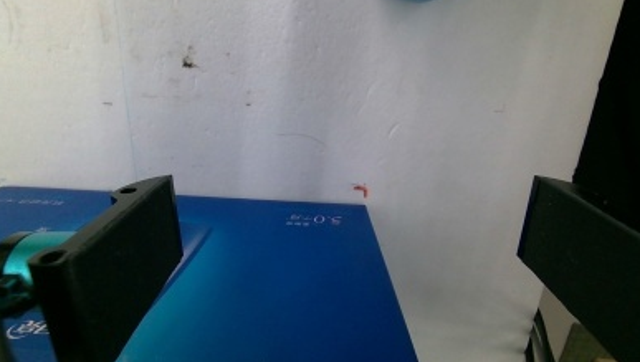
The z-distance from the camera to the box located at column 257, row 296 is one hundred forty-five millimetres.
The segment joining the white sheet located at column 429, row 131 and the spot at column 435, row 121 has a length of seven millimetres.
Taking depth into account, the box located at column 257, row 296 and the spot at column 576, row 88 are two hundred thirty-one millimetres apart.
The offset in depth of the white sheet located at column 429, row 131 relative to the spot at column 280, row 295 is eighty-six millimetres.
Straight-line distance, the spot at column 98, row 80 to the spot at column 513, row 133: two hundred sixty-four millimetres.
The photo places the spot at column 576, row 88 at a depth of two hundred twenty-seven millimetres.
